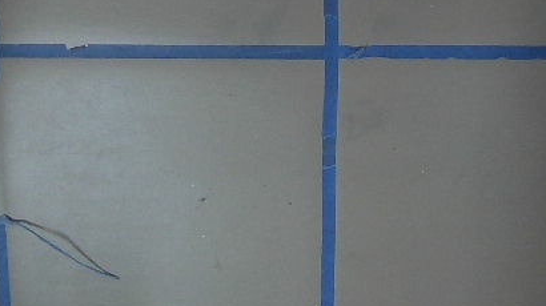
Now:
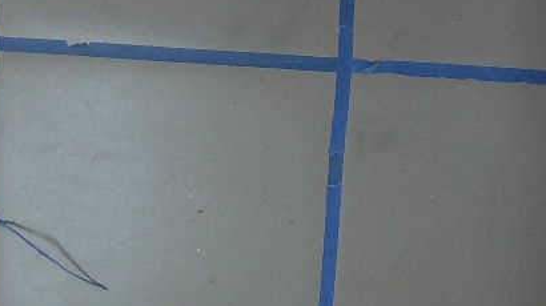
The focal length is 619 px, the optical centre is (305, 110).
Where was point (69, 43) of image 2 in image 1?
[69, 46]
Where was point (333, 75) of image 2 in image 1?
[322, 62]
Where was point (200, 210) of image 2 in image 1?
[202, 198]
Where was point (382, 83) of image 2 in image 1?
[368, 67]
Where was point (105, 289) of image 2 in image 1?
[117, 278]
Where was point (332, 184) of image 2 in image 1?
[326, 166]
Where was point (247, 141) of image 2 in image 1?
[243, 130]
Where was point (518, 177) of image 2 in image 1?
[502, 149]
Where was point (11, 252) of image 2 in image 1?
[25, 248]
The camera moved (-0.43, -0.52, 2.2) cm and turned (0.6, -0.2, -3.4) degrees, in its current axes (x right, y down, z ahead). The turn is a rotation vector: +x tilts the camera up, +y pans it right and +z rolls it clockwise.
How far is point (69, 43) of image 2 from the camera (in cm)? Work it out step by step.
Match in image 1: (69, 46)
Lens distortion: small
Without the rotation = (69, 46) rotated by (-0.6, 0.2, 3.4) degrees = (76, 39)
Disparity in x = 76 - 69 = 7 px, too small to triangulate
Depth by eye ≈ 42.5 cm
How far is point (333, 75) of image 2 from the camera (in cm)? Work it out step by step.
Match in image 1: (322, 62)
Lens distortion: small
Without the rotation = (322, 62) rotated by (-0.6, 0.2, 3.4) degrees = (327, 70)
Disparity in x = 327 - 333 = -6 px, too small to triangulate
Depth by eye ≈ 42.4 cm
